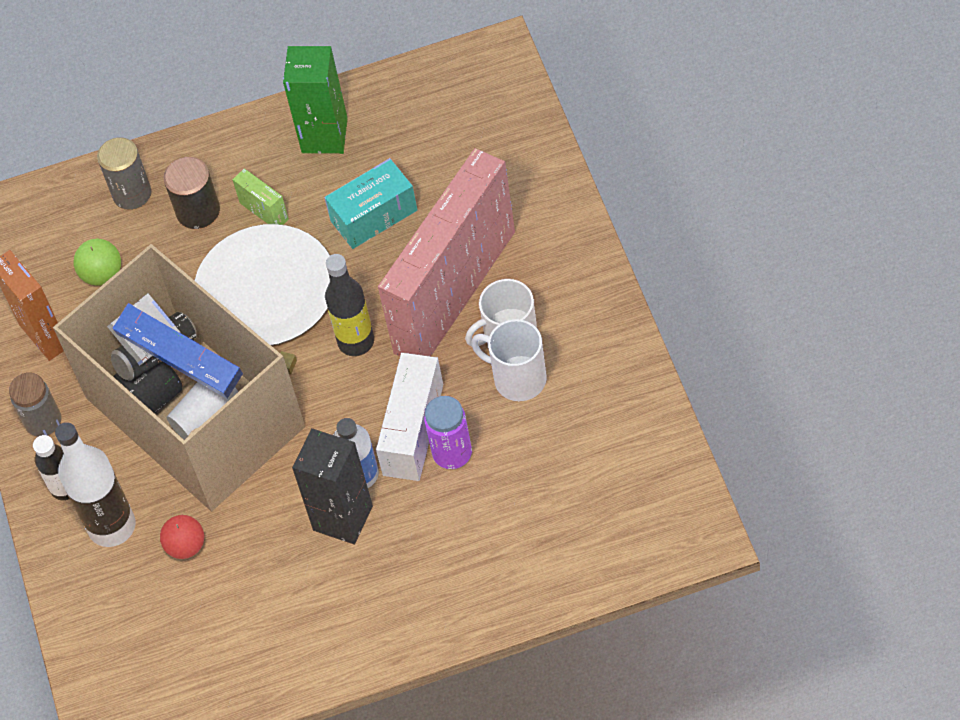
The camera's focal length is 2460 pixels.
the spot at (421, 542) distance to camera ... 3.72 m
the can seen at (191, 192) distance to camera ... 3.96 m
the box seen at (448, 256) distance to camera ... 3.77 m
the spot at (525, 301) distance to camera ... 3.87 m
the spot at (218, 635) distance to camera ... 3.68 m
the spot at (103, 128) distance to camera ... 4.99 m
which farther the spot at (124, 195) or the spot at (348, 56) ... the spot at (348, 56)
